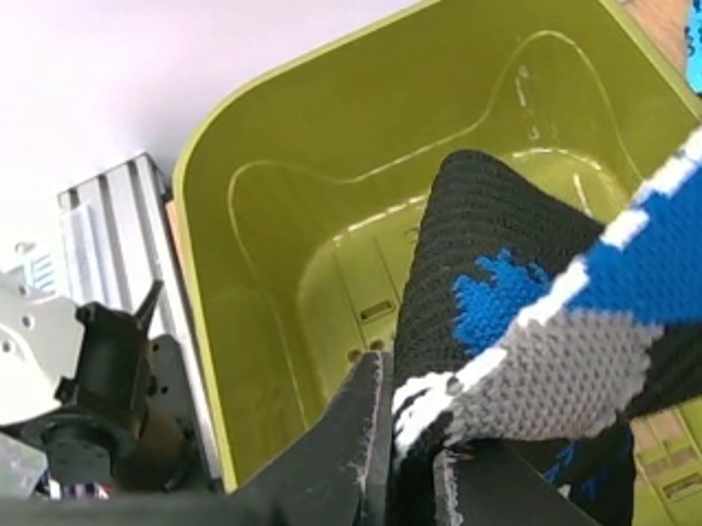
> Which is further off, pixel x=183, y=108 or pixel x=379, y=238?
Pixel x=183, y=108
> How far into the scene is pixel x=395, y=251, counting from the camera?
Approximately 61.7 centimetres
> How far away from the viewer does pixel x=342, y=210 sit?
Approximately 62.7 centimetres
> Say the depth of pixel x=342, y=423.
Approximately 10.6 centimetres
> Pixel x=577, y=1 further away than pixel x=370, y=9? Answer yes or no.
No
